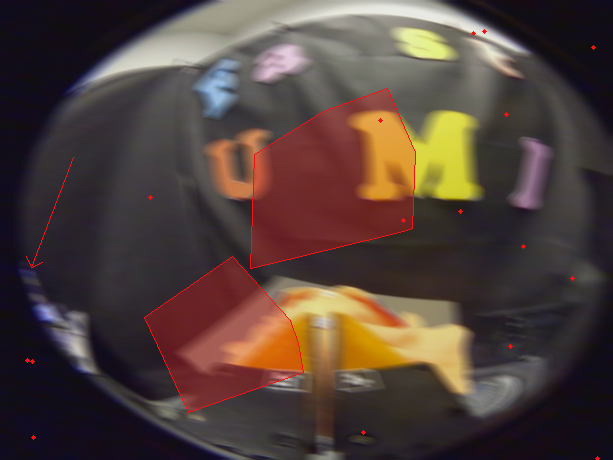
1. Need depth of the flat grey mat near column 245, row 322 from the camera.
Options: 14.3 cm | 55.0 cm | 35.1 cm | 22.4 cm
35.1 cm
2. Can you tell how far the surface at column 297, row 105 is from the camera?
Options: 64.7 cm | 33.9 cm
64.7 cm
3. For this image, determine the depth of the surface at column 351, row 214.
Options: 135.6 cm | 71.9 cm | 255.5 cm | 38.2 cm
71.9 cm
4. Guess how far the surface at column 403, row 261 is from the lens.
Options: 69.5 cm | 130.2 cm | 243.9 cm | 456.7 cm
69.5 cm
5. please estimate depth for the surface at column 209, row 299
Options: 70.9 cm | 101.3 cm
101.3 cm
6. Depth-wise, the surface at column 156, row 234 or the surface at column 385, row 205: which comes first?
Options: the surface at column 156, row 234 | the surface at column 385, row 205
the surface at column 385, row 205
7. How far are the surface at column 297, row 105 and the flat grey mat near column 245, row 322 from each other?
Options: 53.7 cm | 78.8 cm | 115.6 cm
78.8 cm
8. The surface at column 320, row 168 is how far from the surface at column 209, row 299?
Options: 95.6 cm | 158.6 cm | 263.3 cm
95.6 cm
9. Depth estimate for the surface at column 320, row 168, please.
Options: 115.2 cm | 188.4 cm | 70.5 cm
70.5 cm
